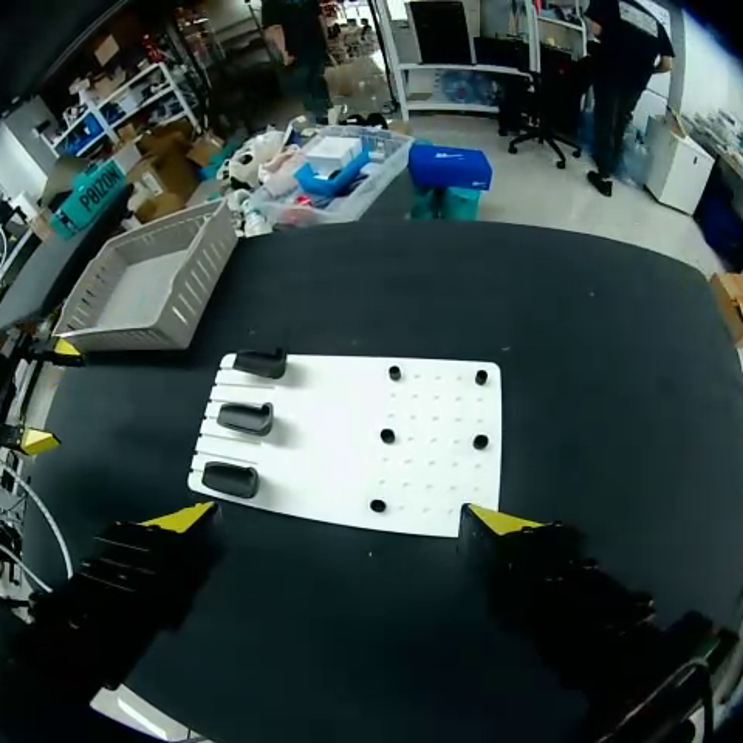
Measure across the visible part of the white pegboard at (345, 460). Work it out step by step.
Real span ≈ 15.8 cm
Edges: (342, 524), (350, 358)
Apparent span = √((350 − 342)² + (524 − 358)²) = 166 px
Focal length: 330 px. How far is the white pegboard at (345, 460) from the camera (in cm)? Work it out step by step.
Depth = focal length × real span ÷ apparent span = 330 × 15.8 ÷ 166 = 31.4 cm
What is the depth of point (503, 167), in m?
1.562
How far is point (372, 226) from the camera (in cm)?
41.7
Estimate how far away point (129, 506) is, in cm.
32.4
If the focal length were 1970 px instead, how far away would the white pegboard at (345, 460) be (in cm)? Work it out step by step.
Depth = focal length × real span ÷ apparent span = 1970 × 15.8 ÷ 166 = 187.5 cm
